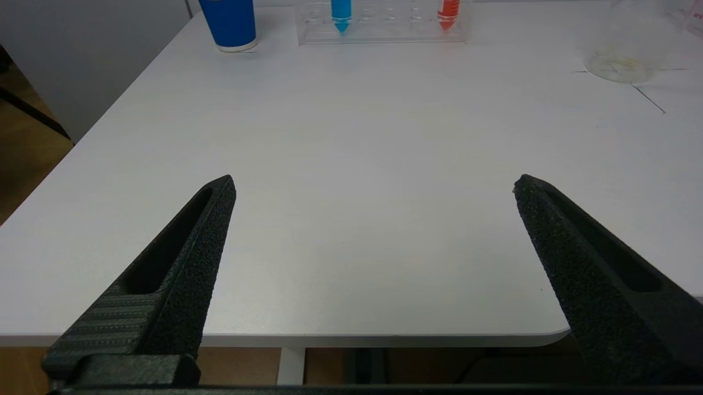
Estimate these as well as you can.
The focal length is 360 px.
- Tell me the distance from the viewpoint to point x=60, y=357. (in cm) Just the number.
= 6.1
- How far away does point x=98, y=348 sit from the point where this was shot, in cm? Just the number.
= 6.3
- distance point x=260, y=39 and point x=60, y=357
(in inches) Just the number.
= 21.8
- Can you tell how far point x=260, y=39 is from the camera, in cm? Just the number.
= 54.1
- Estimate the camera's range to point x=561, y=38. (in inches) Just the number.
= 20.3
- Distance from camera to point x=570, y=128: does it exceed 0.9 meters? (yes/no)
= No
